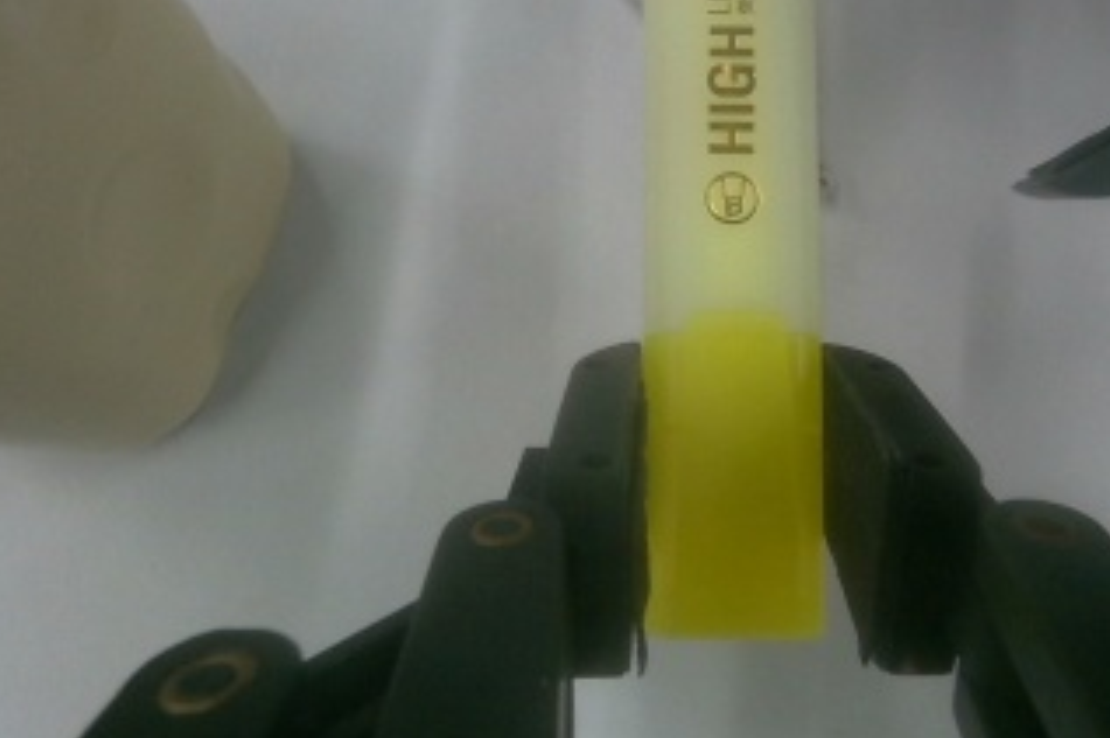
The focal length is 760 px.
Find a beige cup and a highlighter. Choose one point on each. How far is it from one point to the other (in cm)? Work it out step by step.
Beige cup: at (103, 145), depth ≈ 10.6 cm
Highlighter: at (733, 355), depth ≈ 8.1 cm
Gap across the image ≈ 9.1 cm
Depth gap = 10.6 − 8.1 = 2.5 cm
Total distance = √(gap across the image² + depth gap²) = √(9.1² + 2.5²) = 9.4 cm
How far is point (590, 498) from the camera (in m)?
0.070
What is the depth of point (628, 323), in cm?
16.9
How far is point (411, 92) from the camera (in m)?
0.177
